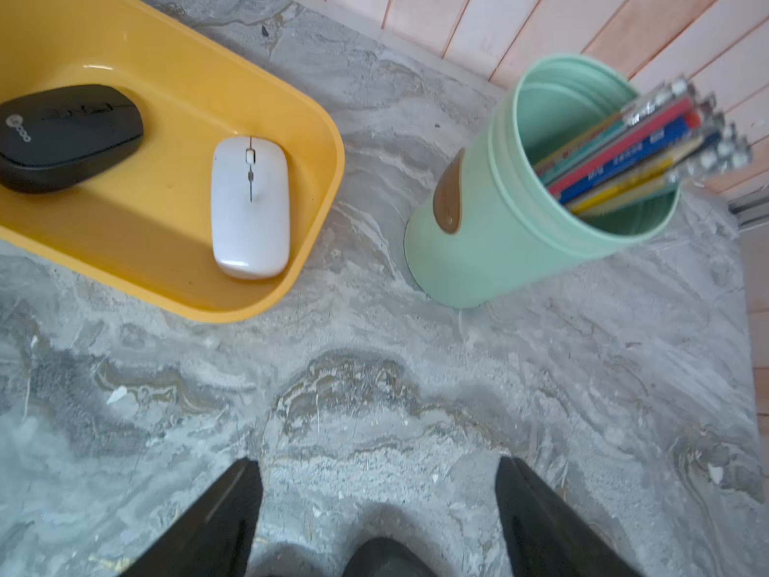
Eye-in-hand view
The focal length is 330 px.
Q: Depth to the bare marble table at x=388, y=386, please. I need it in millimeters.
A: I'd say 276 mm.
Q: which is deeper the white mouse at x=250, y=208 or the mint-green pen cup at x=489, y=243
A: The white mouse, I'd say.
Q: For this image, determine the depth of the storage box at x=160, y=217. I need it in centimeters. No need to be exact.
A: 25 cm or so.
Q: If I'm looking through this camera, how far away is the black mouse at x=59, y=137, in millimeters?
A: 220 mm from the camera.
